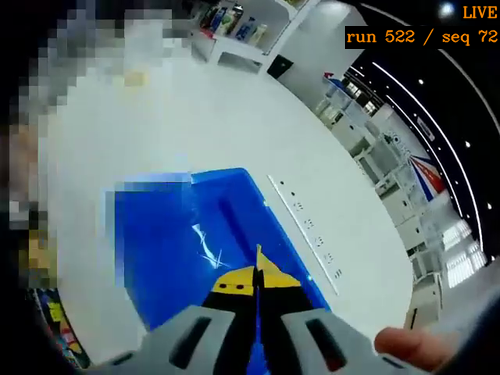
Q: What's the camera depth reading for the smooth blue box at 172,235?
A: 7.3in
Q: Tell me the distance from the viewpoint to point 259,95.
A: 23.9in
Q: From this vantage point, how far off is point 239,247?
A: 8.6in
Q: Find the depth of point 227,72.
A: 25.6in
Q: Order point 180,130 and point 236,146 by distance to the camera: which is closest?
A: point 180,130
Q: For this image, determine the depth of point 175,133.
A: 11.3in
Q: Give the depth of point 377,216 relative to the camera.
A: 20.4in
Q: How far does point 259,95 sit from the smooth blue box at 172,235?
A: 24.5in
